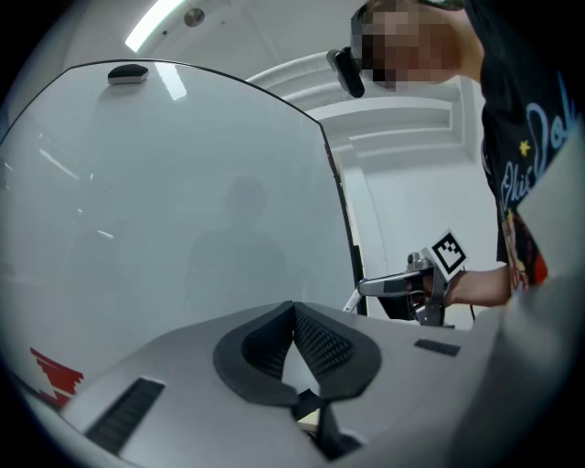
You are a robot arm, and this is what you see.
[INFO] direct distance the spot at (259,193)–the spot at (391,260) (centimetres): 68.2
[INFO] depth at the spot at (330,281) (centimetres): 30.9
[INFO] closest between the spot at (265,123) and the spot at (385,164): spot at (265,123)
